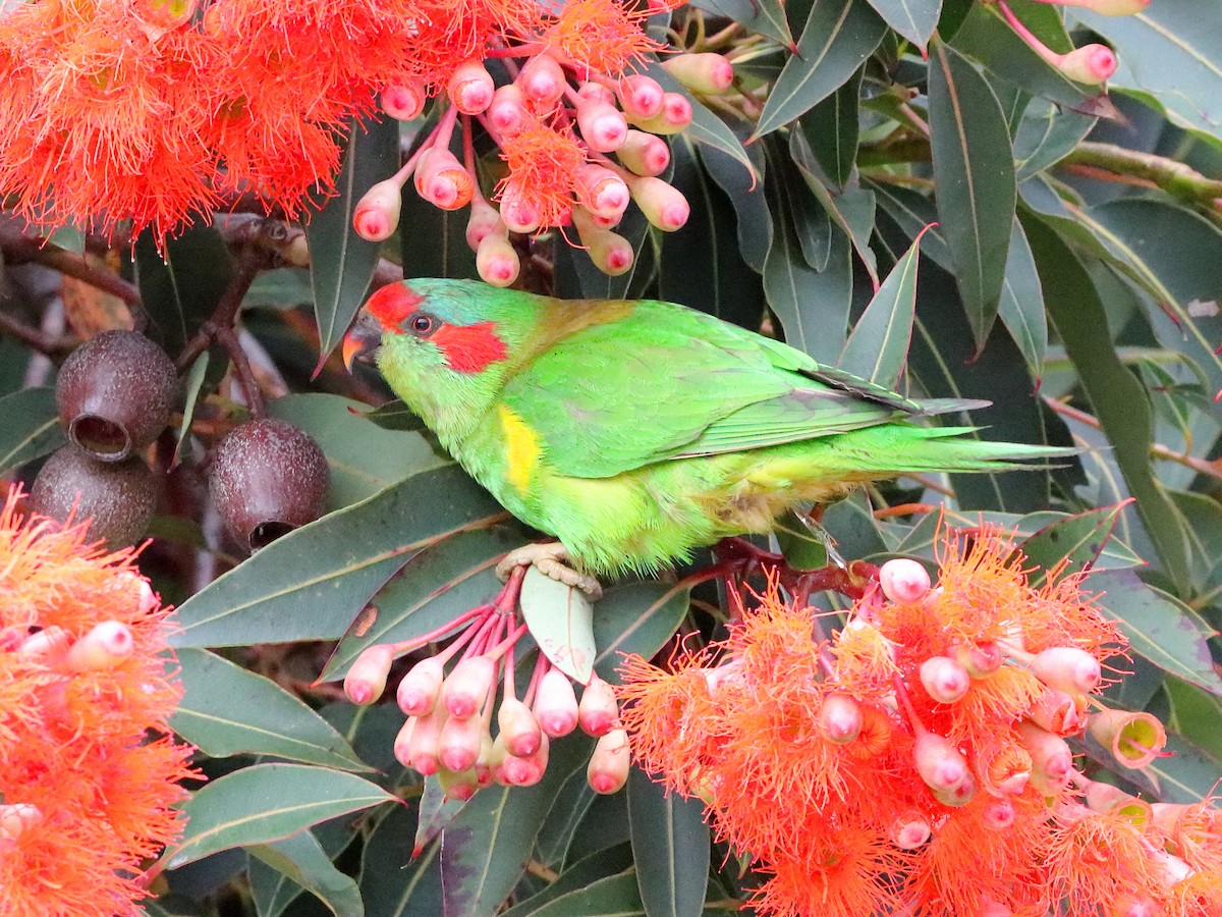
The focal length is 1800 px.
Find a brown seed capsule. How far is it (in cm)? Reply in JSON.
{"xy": [268, 481], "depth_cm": 48.8}
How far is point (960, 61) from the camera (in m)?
0.53
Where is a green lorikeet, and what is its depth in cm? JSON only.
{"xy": [642, 417], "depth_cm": 51.1}
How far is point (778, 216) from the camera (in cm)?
54.2
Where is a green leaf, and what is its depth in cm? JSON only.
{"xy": [1107, 389], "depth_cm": 56.6}
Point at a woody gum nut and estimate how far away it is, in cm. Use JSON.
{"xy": [115, 393], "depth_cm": 49.8}
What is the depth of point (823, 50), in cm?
49.1
